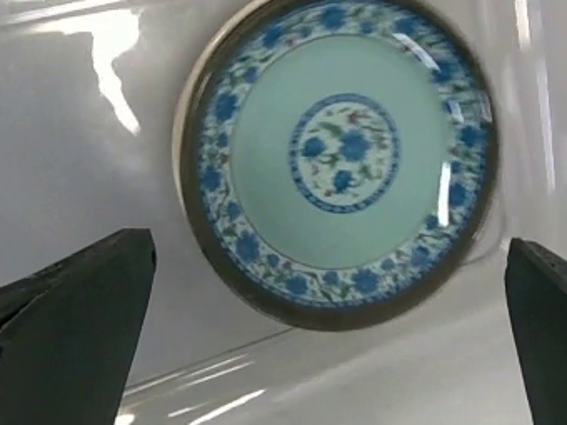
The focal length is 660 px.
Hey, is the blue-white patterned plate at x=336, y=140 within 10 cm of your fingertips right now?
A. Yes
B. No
B.
